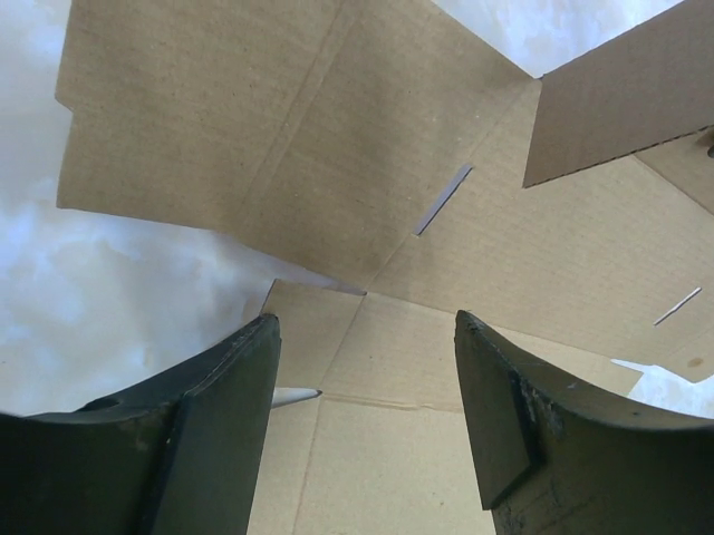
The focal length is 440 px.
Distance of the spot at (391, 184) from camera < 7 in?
Yes
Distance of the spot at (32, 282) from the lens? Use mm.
135 mm
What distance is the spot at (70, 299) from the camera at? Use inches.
5.5 in
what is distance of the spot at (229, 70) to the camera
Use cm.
10.8 cm
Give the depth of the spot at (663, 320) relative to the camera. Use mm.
250 mm
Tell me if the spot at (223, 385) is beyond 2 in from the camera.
Yes
